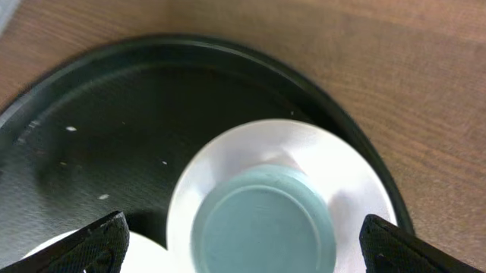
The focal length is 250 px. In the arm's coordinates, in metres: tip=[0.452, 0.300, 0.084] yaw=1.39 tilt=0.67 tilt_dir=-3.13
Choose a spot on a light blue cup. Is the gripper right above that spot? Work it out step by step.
Light blue cup: at (235, 235)
Spot straight below the gripper: (259, 209)
Gap right in the picture ≈ -0.010 m
Gap up in the picture ≈ -0.012 m
Picture right, in the arm's axes = (cos(yaw), sin(yaw)) = (cos(1.39), sin(1.39)) = (0.180, 0.984)
Picture up, in the arm's axes = (-sin(yaw), cos(yaw)) = (-0.984, 0.180)
Move = gap right * picture right + gap up * picture up = -0.010 * (0.180, 0.984) + (-0.012) * (-0.984, 0.180) = (0.010, -0.012) m
New position = tip + move = (0.452, 0.300) + (0.010, -0.012) = (0.462, 0.288) m
Length of the move = sqrt(0.010^2 + (-0.012)^2) = 0.016 m
Lined up (within 0.02 m)? 0.016 < 0.02, so yes
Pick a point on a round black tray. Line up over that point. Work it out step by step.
Round black tray: at (107, 127)
Spot straight below the gripper: (259, 209)
Gap right in the picture ≈ -0.133 m
Gap up in the picture ≈ 0.066 m
Picture right, in the arm's axes = (cos(yaw), sin(yaw)) = (cos(1.39), sin(1.39)) = (0.180, 0.984)
Picture up, in the arm's axes = (-sin(yaw), cos(yaw)) = (-0.984, 0.180)
Move = gap right * picture right + gap up * picture up = -0.133 * (0.180, 0.984) + 0.066 * (-0.984, 0.180) = (-0.089, -0.119) m
New position = tip + move = (0.452, 0.300) + (-0.089, -0.119) = (0.363, 0.181) m
Length of the move = sqrt((-0.089)^2 + (-0.119)^2) = 0.149 m
Lined up to begin with (within 0.02 m)? 0.149 >= 0.02, so no
